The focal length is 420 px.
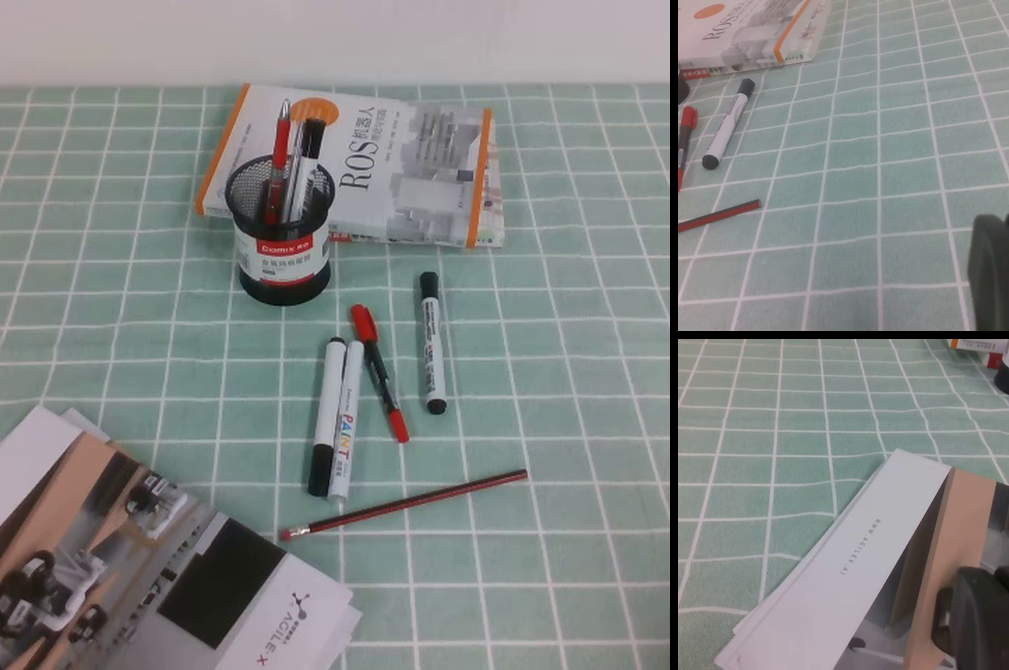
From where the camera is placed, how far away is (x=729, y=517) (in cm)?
30.1

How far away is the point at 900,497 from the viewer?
0.313 m

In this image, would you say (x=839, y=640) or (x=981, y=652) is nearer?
(x=981, y=652)

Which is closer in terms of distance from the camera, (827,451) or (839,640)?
(839,640)

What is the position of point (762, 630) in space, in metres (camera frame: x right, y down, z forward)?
(-0.045, 0.070, 0.231)

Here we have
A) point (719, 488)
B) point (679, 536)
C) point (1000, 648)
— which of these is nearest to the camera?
point (1000, 648)

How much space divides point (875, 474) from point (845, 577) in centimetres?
10.6

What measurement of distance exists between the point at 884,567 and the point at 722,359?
1.187 ft

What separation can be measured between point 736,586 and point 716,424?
19.5cm

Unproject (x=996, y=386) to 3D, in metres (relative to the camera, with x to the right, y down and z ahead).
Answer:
(0.176, -0.137, 0.495)

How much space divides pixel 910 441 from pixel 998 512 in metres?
0.119

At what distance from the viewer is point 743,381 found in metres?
0.462

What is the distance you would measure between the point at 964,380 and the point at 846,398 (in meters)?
0.152

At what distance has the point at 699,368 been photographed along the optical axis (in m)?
0.481

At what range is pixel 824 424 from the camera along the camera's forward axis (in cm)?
40.9

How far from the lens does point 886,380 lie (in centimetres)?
49.2

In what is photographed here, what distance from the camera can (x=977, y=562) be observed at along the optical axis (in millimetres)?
275

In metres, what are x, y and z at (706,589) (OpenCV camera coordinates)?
(-0.083, 0.052, 0.252)

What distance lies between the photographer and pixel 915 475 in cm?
33.2

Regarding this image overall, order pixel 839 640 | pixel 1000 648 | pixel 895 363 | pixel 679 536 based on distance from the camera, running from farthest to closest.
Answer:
pixel 895 363
pixel 679 536
pixel 839 640
pixel 1000 648

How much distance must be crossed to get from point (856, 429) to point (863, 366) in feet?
0.478

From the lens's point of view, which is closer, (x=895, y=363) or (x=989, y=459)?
(x=989, y=459)

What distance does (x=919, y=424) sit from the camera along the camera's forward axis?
419 millimetres
